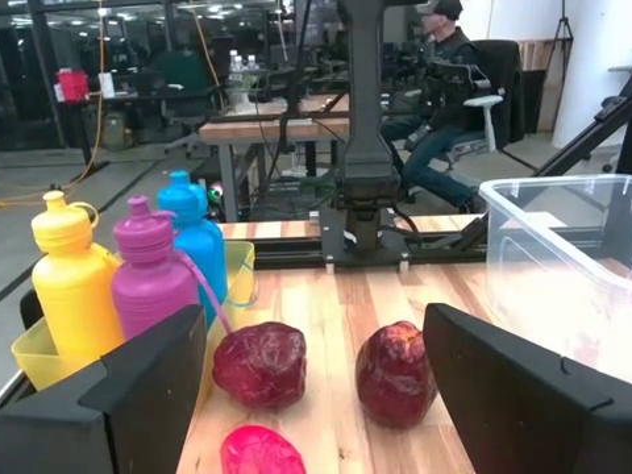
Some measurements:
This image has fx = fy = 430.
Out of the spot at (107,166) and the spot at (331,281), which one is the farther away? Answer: The spot at (107,166) is the more distant one.
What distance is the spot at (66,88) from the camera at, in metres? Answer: 3.44 m, roughly.
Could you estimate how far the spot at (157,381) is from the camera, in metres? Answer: 0.07 m from the camera.
